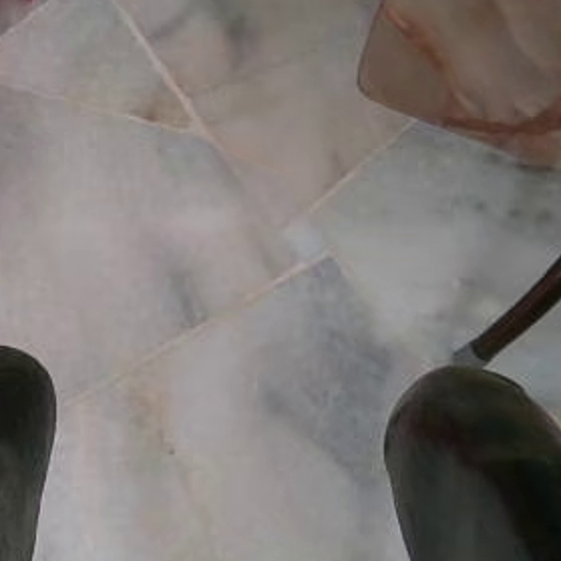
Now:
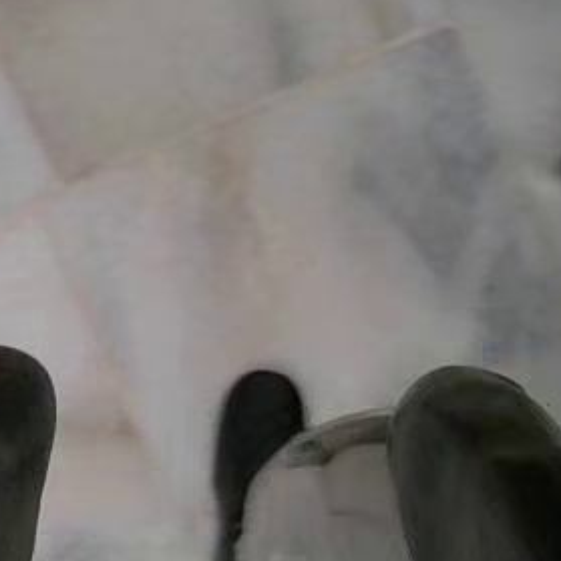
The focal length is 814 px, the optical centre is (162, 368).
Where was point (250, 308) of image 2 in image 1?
[184, 537]
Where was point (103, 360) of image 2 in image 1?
out of view
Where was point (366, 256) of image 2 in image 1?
[287, 473]
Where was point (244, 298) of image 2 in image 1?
[177, 528]
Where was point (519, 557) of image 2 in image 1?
on the gripper
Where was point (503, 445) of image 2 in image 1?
on the gripper
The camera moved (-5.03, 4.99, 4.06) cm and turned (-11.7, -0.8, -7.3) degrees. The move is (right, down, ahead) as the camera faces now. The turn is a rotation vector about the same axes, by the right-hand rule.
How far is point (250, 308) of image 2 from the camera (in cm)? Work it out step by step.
Same point in image 1: (184, 537)
Lens distortion: small
Without the rotation = (184, 537) rotated by (11.7, 0.8, 7.3) degrees = (184, 371)
Shift in x = 184 − 250 = -66 px
Pixels from centre = 184 − 162 = 22 px
Depth = (focal length × move right − pixels from centre × move ahead) ÷ shift = (814 × (-5.03) − 22 × 4.06) ÷ (-66) = (-4094.42 − 89.32) ÷ (-66) = -4183.74 ÷ (-66) = 63.4 cm
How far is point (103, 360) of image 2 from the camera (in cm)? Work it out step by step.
Same point in image 1: out of view, so can't triangulate
Estimated depth ≈ 63.0 cm
